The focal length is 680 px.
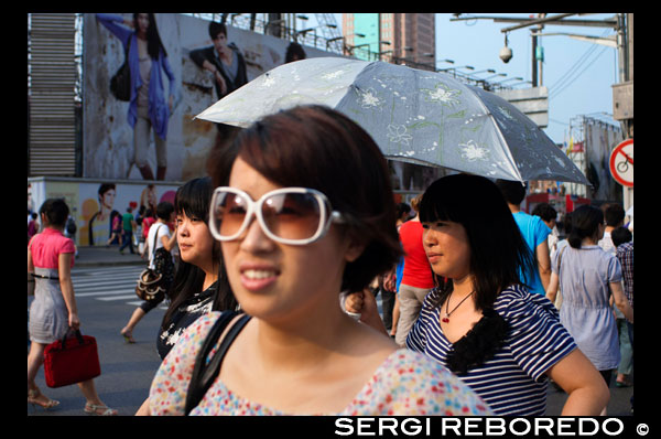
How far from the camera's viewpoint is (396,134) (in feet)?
10.5

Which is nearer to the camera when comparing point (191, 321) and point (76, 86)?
point (191, 321)

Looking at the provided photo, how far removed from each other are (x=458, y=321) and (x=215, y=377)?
1.36 m

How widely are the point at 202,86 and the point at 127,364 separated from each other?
28.7 m

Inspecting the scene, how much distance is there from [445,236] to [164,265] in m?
3.76

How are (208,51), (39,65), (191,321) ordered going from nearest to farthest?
(191,321)
(39,65)
(208,51)

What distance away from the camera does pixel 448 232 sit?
2.75m

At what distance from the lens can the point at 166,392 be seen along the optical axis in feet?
5.57

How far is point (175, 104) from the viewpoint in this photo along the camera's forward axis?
33875 mm

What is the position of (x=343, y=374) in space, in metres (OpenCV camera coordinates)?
(0.03, 0.34, 1.49)

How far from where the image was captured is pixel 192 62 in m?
34.4

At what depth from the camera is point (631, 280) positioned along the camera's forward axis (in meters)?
6.65

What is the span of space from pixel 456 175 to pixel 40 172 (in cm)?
2951

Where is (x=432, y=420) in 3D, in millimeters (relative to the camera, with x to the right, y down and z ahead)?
(212, 418, 1425)

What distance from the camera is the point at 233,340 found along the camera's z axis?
169 cm

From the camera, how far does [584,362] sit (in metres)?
2.44

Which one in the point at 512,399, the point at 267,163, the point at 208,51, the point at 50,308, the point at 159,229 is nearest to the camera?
the point at 267,163

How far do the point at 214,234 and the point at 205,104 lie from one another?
114 feet

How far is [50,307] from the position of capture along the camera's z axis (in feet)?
20.2

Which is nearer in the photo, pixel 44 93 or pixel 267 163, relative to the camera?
pixel 267 163

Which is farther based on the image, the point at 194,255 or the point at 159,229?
the point at 159,229

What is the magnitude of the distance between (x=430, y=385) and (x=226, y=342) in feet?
1.80

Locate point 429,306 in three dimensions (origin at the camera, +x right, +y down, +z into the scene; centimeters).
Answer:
(43, 38, 299)
